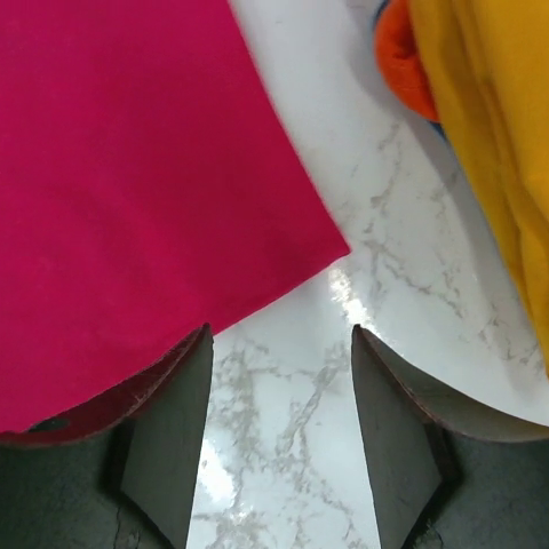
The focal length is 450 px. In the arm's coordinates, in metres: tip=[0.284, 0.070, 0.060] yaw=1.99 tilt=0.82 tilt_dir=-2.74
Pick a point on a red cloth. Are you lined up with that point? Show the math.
Red cloth: pixel (120, 197)
Where the gripper would land if it went straight down: (280, 317)
Error right in the image: about -0.066 m
Error up in the image: about 0.053 m
Image right, in the arm's axes = (cos(yaw), sin(yaw)) = (cos(1.99), sin(1.99)) = (-0.407, 0.913)
Image up, in the arm's axes = (-sin(yaw), cos(yaw)) = (-0.913, -0.407)
Move = error right * image right + error up * image up = -0.066 * (-0.407, 0.913) + 0.053 * (-0.913, -0.407) = (-0.022, -0.082) m
Goal = tip + move = (0.284, 0.070) + (-0.022, -0.082) = (0.262, -0.012) m
Length of the move = sqrt((-0.022)^2 + (-0.082)^2) = 0.085 m
Lined up (within 0.02 m)? 0.085 >= 0.02, so no
